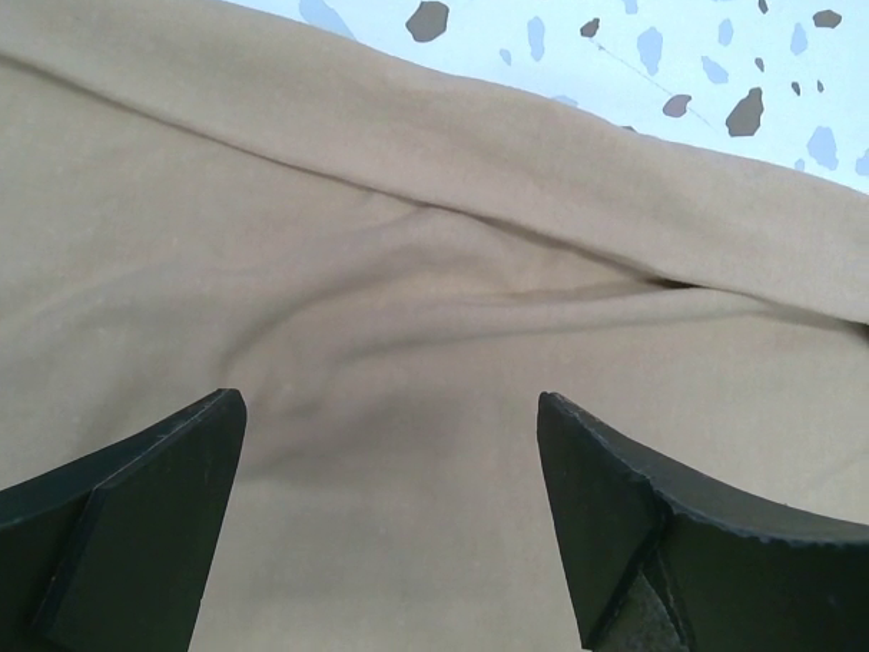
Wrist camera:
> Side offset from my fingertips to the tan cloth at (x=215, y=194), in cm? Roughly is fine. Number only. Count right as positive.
-7
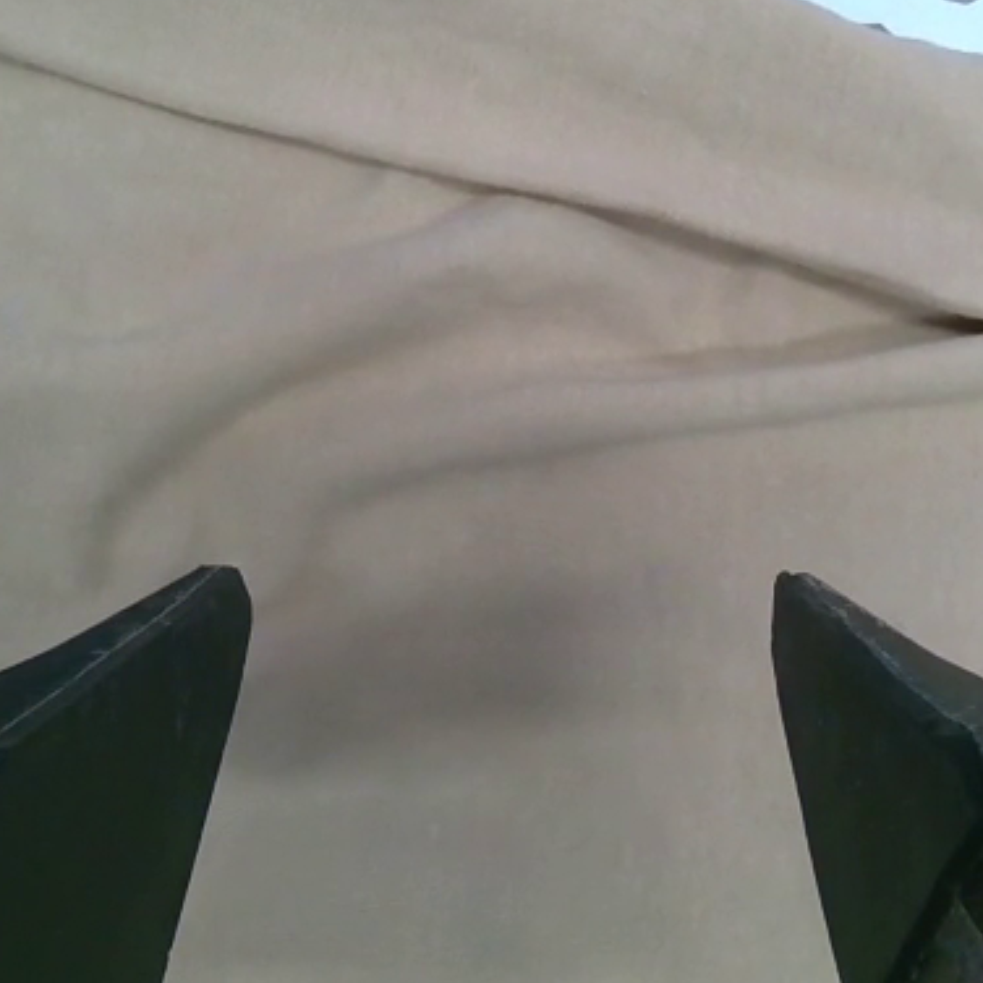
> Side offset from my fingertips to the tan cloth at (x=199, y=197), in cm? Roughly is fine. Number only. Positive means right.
-6
